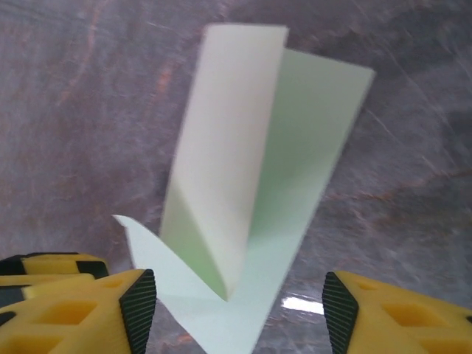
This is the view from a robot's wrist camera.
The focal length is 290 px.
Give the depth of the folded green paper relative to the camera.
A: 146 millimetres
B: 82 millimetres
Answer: A
